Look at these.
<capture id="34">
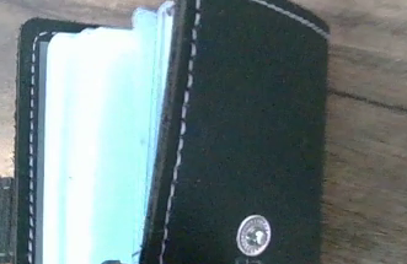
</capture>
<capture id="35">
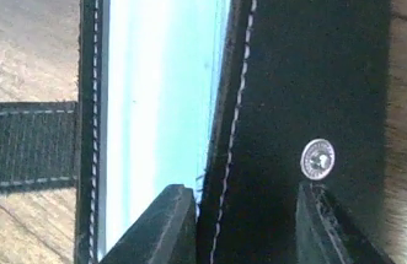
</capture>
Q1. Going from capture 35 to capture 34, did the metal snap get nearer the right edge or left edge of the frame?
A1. Left edge

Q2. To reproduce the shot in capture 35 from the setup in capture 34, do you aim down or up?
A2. Down

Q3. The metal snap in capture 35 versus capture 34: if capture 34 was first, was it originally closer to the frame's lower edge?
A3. Yes

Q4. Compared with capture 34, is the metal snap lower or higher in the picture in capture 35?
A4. Higher

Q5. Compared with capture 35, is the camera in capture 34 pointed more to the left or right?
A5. Right

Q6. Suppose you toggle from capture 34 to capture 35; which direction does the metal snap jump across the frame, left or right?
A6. Right

